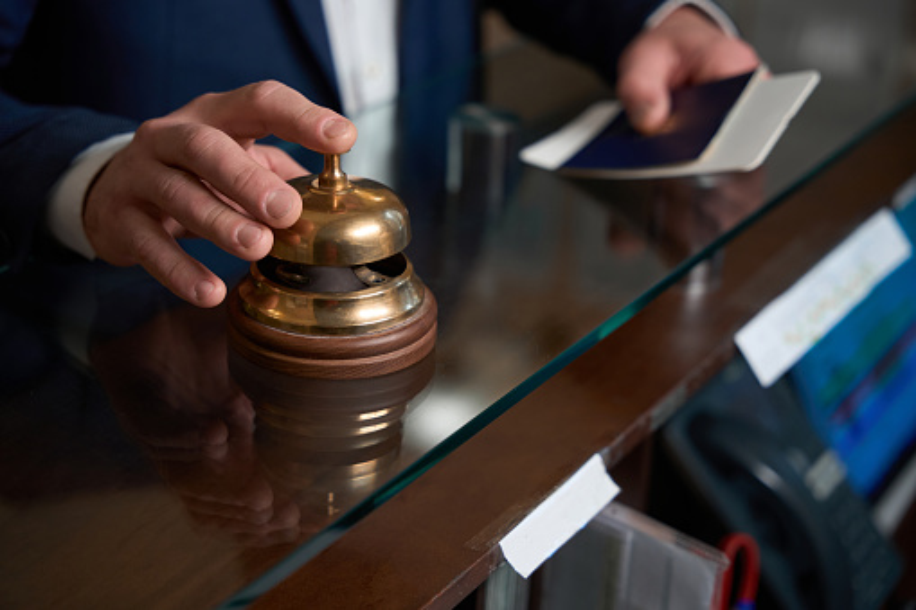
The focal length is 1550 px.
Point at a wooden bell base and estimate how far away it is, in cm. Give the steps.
Location: (333, 348)
Edges: (229, 344), (434, 344)
Size in pixels = 434 - 229 = 205 px
True size ≈ 10.0 cm
Depth = focal length * true size / size in pixels = 1550 * 10.0 / 205 = 75.6 cm
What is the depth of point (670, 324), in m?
1.031
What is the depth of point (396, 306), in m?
0.766
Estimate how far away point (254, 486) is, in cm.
68.7
